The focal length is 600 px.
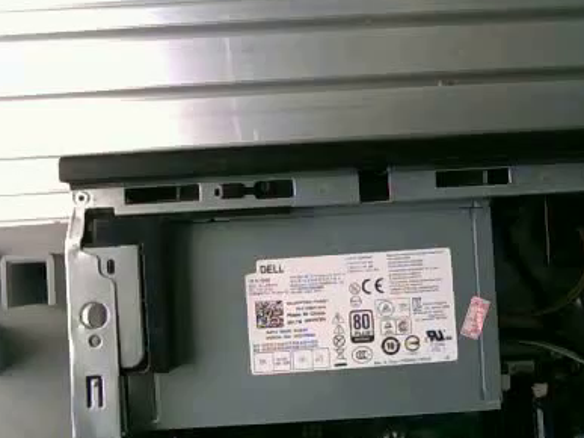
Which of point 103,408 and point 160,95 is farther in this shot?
point 160,95

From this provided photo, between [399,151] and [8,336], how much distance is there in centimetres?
29.1

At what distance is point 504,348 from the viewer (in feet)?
1.18

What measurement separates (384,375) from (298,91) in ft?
0.72

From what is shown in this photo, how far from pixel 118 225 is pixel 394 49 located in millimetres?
238

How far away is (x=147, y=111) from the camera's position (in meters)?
0.39

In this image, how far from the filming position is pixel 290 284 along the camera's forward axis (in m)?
0.22

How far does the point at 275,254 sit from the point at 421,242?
0.06 meters

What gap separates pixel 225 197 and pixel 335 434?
0.20m

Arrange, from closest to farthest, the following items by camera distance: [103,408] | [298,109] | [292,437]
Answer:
1. [103,408]
2. [292,437]
3. [298,109]

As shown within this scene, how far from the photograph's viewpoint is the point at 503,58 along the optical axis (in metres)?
0.38

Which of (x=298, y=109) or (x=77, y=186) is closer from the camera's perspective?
(x=77, y=186)

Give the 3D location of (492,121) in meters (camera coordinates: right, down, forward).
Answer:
(0.129, -0.063, 0.378)

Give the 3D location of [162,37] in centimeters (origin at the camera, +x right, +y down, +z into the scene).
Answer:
(-8.3, -11.7, 39.4)

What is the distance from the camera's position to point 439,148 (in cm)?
21.2

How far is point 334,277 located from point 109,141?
0.23 m

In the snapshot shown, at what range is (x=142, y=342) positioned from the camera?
213 mm

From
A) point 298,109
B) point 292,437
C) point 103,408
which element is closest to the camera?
point 103,408

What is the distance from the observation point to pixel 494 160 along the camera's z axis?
212mm

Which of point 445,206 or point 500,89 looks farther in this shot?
point 500,89

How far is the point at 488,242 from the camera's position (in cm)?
22.0

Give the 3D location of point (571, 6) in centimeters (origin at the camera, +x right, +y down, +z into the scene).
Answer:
(18.2, -13.8, 38.0)

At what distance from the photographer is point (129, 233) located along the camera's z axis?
0.713 feet
